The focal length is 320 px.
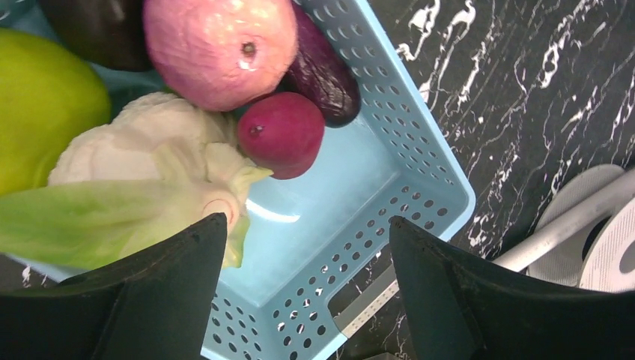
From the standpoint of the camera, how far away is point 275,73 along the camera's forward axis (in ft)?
0.56

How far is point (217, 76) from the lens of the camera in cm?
15.0

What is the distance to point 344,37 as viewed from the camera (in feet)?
0.66

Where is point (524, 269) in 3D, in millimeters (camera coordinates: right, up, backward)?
(292, -119, -440)

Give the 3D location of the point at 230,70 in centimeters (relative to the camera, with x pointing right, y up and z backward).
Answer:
(-3.8, 5.2, -15.1)

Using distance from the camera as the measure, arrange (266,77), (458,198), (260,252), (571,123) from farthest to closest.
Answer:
(571,123)
(260,252)
(458,198)
(266,77)

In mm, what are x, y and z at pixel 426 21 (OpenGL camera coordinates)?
(98, 137, -273)

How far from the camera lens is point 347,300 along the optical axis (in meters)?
0.34

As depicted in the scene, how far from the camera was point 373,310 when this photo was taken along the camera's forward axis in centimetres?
24.3

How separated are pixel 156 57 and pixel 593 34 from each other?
1.425 ft

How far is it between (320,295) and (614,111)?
0.43 metres

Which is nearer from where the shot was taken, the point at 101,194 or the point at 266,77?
the point at 101,194

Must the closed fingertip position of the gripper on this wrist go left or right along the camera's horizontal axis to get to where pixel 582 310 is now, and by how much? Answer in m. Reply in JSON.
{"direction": "right", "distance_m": 0.040}

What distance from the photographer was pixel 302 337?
255 mm

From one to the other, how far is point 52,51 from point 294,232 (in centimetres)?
20.6

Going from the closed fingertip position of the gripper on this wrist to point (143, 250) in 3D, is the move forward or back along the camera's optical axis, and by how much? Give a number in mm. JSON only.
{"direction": "back", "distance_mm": 51}

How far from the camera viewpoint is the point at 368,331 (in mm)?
373

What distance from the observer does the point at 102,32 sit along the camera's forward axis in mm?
151

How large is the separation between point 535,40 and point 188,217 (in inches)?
14.25

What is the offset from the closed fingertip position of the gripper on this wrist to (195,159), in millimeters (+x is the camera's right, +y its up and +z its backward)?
(-60, 30, -22)

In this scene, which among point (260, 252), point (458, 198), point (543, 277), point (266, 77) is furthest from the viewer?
point (543, 277)

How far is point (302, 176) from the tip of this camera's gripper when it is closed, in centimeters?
12.8

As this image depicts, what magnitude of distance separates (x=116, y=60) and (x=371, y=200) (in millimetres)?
226

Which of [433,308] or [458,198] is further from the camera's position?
[458,198]

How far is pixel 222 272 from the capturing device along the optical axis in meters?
0.28

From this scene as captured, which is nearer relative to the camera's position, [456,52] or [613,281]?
[456,52]

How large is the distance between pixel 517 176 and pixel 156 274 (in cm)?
40.6
